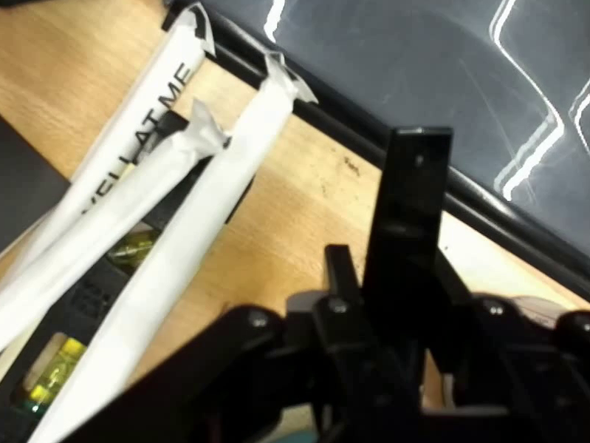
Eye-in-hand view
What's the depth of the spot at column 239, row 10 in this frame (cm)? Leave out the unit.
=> 20.8
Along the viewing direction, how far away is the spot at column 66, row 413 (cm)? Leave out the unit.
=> 18.3
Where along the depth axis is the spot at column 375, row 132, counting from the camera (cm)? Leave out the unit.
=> 22.4
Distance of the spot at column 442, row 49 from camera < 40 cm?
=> yes
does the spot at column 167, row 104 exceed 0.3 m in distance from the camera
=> no
